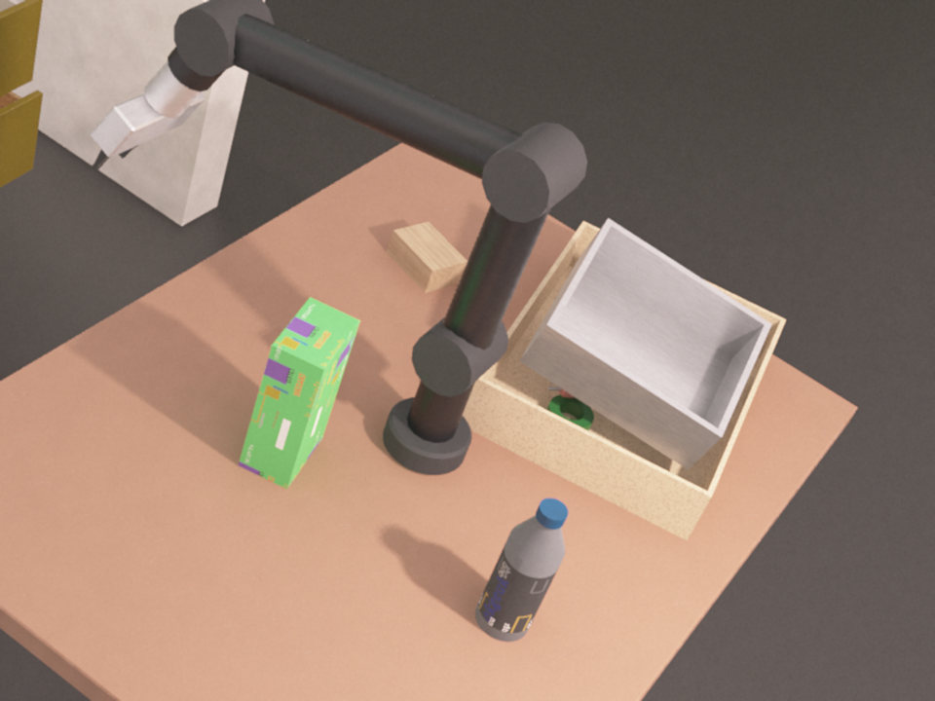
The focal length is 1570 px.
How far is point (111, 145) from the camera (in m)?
1.762
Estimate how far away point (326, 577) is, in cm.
162.3
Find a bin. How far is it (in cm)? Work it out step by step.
Position in the image: (649, 342)
Opposite edges: (561, 288), (737, 401)
Span in the image = sqrt((737 - 561)^2 + (401 - 288)^2) = 209 px
True span: about 24.3 cm
Distance from the camera = focal length * true span / span in the image = 1570 * 24.3 / 209 = 182.5 cm
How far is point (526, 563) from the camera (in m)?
1.553
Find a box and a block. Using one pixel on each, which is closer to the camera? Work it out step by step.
Box: pixel (298, 391), depth: about 161.6 cm
Block: pixel (426, 256), depth: about 202.3 cm
Depths: 161.6 < 202.3
Answer: box
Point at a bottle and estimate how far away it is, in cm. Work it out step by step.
Position in the image: (523, 573)
Opposite edges: (499, 556), (551, 581)
Span in the image = sqrt((551 - 499)^2 + (581 - 556)^2) = 58 px
True span: about 5.7 cm
Distance from the camera = focal length * true span / span in the image = 1570 * 5.7 / 58 = 154.3 cm
